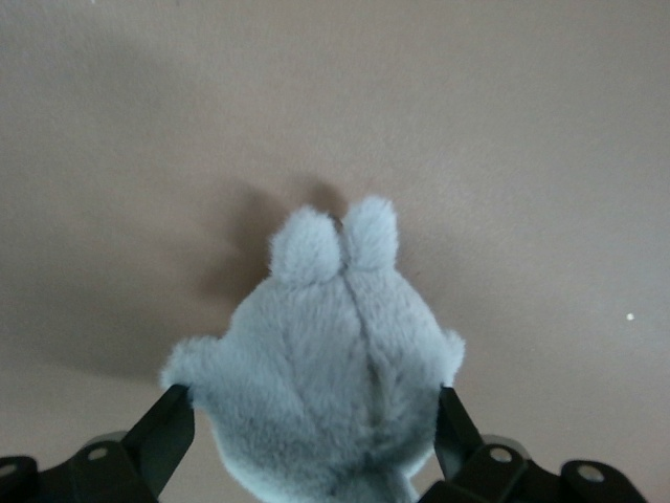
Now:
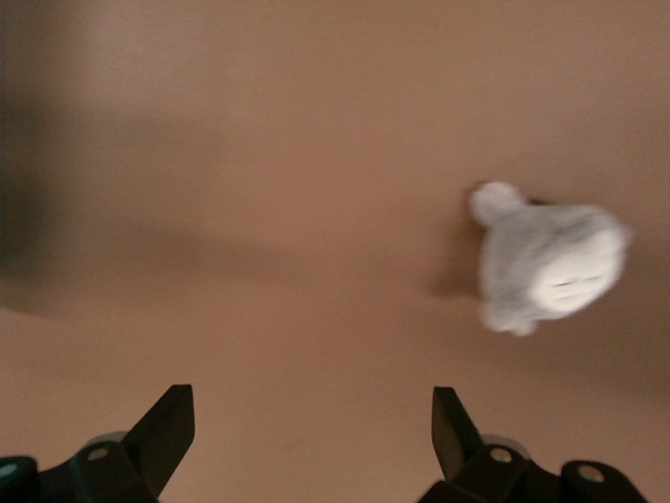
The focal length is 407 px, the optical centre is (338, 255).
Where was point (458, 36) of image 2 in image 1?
out of view
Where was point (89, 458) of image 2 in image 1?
on the gripper
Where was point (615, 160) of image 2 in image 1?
[421, 135]
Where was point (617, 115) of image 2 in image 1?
[438, 52]
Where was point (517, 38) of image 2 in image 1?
out of view
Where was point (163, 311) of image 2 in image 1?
out of view
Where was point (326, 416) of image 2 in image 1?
out of view
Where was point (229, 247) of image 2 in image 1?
out of view
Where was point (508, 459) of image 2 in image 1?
on the gripper
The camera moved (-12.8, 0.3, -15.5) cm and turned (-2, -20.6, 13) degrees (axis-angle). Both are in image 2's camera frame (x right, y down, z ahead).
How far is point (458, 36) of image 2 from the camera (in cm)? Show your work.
In image 1: out of view, so can't triangulate
Depth ≈ 27.8 cm
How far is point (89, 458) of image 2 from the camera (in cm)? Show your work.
In image 1: it moves with the camera, so can't triangulate
Depth ≈ 10.4 cm
